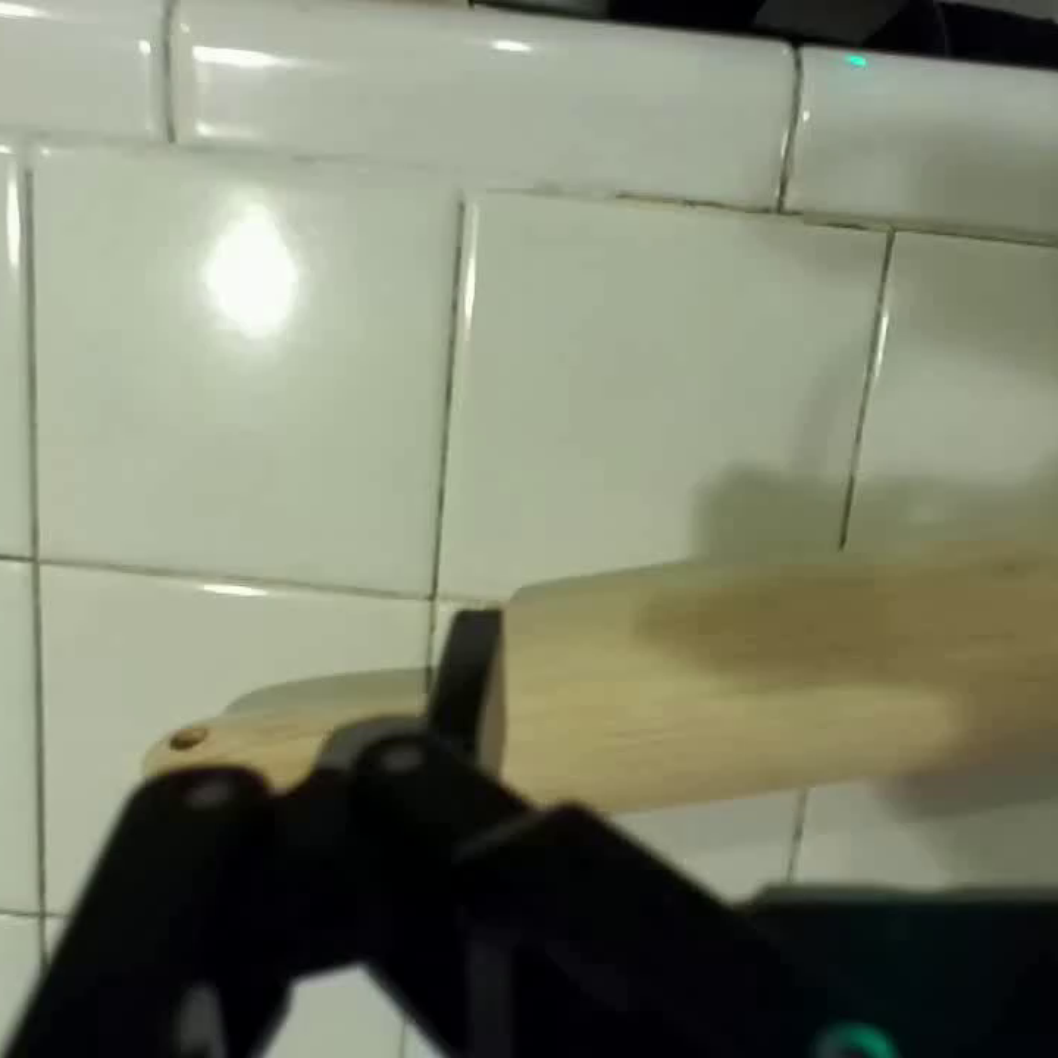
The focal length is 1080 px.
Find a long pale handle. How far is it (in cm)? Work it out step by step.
Position in the image: (706, 681)
Edges: (1006, 535), (1034, 750)
Size in pixels = √((1034 − 1006)² + (750 − 535)²) = 217 px
True size ≈ 5.1 cm
Depth = focal length × true size ÷ size in pixels = 1080 × 5.1 ÷ 217 = 25.4 cm
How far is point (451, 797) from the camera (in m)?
0.109
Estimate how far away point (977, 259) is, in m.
0.282
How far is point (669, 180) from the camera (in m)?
0.278
